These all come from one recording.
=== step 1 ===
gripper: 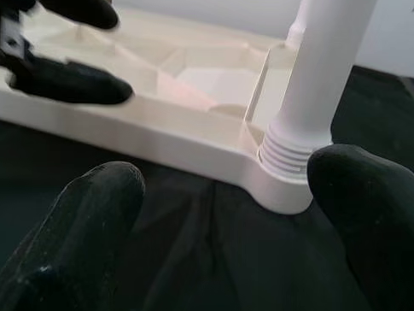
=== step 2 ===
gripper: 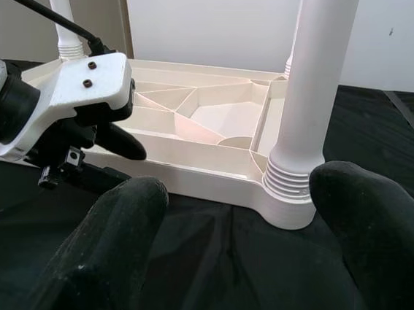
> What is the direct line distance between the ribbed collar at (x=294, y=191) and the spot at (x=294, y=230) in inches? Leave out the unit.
1.3
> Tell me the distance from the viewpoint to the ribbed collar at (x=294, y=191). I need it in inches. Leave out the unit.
8.0
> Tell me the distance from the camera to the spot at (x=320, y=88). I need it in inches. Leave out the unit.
7.0
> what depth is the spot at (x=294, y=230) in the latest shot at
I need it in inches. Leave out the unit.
8.5
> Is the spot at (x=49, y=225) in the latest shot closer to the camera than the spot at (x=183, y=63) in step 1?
yes
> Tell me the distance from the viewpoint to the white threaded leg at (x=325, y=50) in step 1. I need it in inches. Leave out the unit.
7.2
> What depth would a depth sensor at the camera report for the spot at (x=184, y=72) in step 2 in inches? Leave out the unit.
19.2
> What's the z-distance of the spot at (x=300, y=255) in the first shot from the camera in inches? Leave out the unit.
7.7
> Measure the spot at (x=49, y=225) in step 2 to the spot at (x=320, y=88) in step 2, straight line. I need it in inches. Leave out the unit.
8.0
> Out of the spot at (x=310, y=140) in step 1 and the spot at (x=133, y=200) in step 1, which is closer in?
spot at (x=133, y=200) in step 1
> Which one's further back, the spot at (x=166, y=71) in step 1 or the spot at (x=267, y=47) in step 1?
spot at (x=267, y=47) in step 1
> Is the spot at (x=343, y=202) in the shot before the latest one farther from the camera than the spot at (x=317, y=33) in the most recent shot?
no
